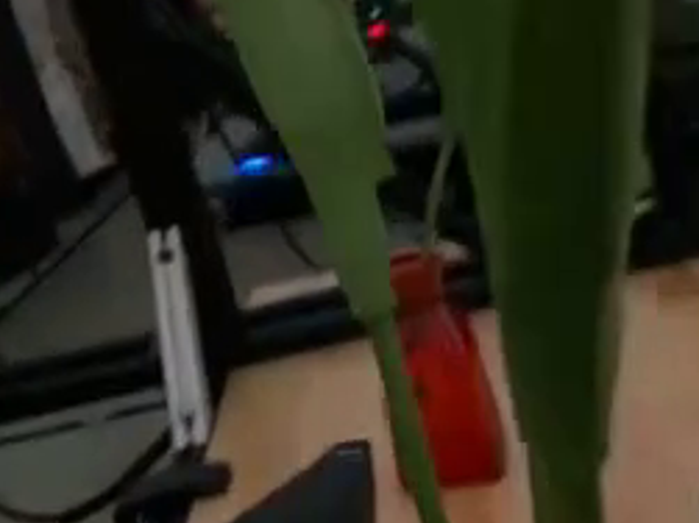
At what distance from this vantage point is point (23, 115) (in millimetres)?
5162

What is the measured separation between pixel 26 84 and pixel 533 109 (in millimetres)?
5560

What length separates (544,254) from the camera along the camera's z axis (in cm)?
10.1

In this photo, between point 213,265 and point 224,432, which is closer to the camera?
point 224,432

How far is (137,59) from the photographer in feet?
1.943

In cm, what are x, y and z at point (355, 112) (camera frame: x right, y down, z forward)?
(0.1, -2.1, 12.9)

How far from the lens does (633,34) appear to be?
0.304 ft

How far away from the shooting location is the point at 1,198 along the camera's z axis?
15.235ft

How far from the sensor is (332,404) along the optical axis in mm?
552

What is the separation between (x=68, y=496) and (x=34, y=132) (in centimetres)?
499.8

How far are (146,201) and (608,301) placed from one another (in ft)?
1.770

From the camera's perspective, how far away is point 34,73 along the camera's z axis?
5448mm

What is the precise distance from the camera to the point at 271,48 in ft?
0.419

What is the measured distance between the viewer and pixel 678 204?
0.636 meters

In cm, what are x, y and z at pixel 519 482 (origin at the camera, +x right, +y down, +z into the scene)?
(8.0, 10.4, 41.2)

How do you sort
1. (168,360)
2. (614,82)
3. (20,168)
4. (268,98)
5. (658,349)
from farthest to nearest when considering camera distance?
1. (20,168)
2. (168,360)
3. (658,349)
4. (268,98)
5. (614,82)

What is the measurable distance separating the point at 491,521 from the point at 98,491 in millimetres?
243

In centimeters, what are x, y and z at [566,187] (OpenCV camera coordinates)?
(2.4, -0.8, 9.7)

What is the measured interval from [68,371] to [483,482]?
0.368 meters

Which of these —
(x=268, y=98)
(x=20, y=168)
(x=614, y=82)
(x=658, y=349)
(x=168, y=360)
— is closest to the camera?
(x=614, y=82)

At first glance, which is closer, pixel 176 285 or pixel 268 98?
pixel 268 98

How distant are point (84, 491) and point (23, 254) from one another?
4.409m

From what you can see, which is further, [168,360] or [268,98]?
[168,360]
